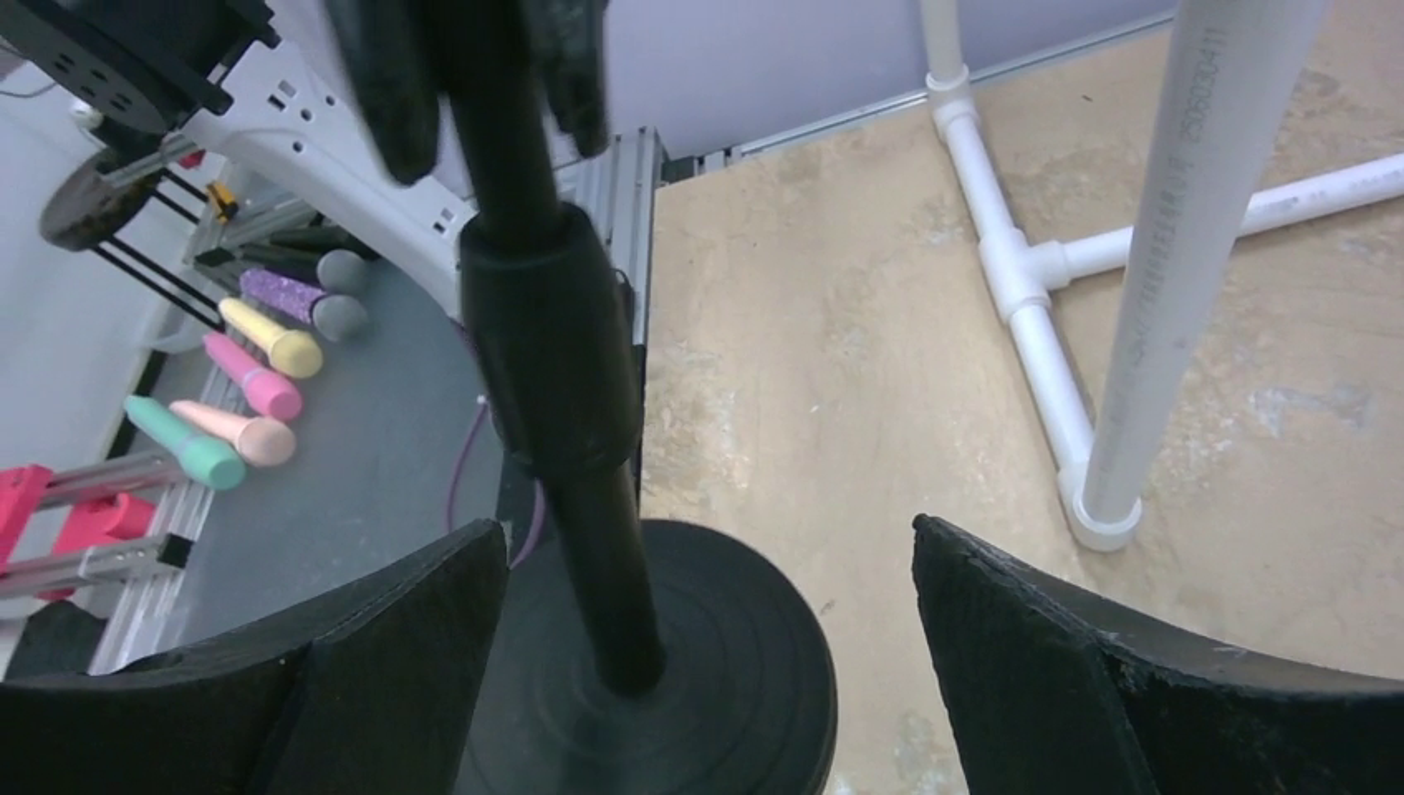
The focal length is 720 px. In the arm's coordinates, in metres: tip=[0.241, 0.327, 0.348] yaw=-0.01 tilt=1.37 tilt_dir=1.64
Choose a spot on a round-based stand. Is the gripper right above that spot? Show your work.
Round-based stand: pixel (729, 729)
Spot straight below the gripper: (706, 534)
Gap right in the image ≈ -0.020 m, ignoring height (the point only appears right of the landing spot because of the viewpoint)
Gap up in the image ≈ -0.028 m
Image right, in the arm's axes = (cos(yaw), sin(yaw)) = (cos(-0.01), sin(-0.01)) = (1.000, -0.010)
Image up, in the arm's axes = (-sin(yaw), cos(yaw)) = (0.010, 1.000)
Move = gap right × image right + gap up × image up = -0.020 × (1.000, -0.010) + (-0.028) × (0.010, 1.000) = (-0.020, -0.028) m
Target = tip + move = (0.241, 0.327) + (-0.020, -0.028) = (0.221, 0.299) m
Distance to move = √((-0.020)² + (-0.028)²) = 0.034 m
Lined up (within 0.02 m)? 0.034 ≥ 0.02, so no
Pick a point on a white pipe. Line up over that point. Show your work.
White pipe: pixel (1240, 42)
Spot straight below the gripper: (706, 534)
Gap right in the image ≈ 0.120 m
Gap up in the image ≈ 0.081 m
Image right, in the arm's axes = (cos(yaw), sin(yaw)) = (cos(-0.01), sin(-0.01)) = (1.000, -0.010)
Image up, in the arm's axes = (-sin(yaw), cos(yaw)) = (0.010, 1.000)
Move = gap right × image right + gap up × image up = 0.120 × (1.000, -0.010) + 0.081 × (0.010, 1.000) = (0.121, 0.080) m
Target = tip + move = (0.241, 0.327) + (0.121, 0.080) = (0.362, 0.407) m
Distance to move = √(0.121² + 0.080²) = 0.145 m
Lined up before moving (within 0.02 m)? 0.145 ≥ 0.02, so no
